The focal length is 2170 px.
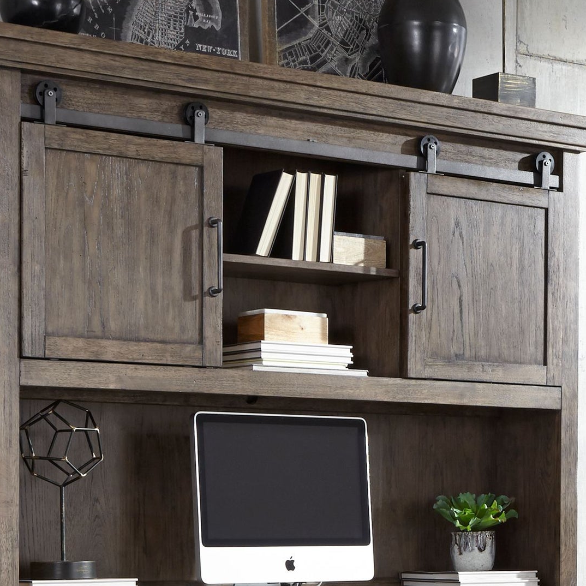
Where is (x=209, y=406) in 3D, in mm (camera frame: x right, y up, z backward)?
(-217, -295, -5620)

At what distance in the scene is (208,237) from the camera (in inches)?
201

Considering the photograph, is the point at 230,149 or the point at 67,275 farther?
the point at 230,149

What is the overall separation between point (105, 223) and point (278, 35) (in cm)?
119

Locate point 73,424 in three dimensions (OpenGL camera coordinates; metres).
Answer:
(-0.53, -0.32, -5.29)

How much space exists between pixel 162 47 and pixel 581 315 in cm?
215

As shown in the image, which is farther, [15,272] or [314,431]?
[314,431]

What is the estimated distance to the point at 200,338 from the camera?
505 centimetres

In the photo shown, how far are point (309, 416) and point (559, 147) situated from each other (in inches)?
43.4

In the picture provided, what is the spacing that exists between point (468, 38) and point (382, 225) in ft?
3.84

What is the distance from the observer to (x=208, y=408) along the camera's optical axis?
18.4 feet

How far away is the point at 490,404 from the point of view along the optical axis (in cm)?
575

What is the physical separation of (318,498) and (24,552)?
32.1 inches

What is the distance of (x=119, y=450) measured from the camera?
538 centimetres

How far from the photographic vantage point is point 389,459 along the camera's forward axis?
6081 millimetres

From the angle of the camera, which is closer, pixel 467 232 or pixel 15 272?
pixel 15 272

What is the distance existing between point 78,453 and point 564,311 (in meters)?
1.51

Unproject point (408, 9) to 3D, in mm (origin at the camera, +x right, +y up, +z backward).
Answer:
(308, 756, -5788)

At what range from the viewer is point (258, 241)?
5384mm

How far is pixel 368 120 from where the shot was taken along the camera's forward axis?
5.55 m

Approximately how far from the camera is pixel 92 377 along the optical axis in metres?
4.80
